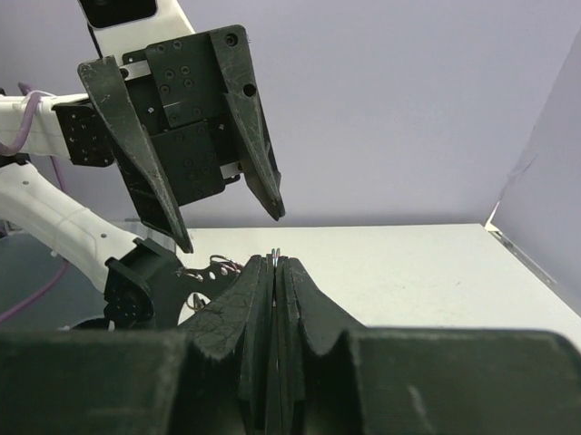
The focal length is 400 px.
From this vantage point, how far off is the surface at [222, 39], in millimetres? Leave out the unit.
231

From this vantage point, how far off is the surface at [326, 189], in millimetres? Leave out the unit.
810

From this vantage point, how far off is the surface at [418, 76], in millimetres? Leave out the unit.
717

